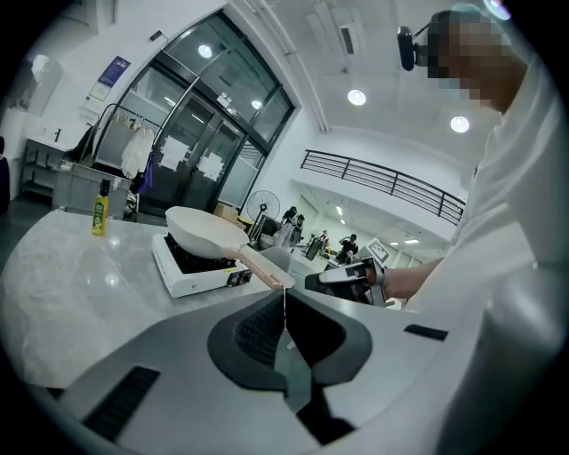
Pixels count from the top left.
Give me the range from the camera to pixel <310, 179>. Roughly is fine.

4.3 m

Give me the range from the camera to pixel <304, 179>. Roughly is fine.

4.4 m

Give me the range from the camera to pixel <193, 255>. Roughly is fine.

0.4 m

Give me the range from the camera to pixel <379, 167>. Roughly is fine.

3.3 m

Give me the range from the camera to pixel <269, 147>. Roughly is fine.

3.6 m

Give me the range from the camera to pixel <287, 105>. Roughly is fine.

3.5 m

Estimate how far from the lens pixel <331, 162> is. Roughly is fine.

4.1 m

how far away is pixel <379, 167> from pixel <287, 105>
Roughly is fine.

3.5 m

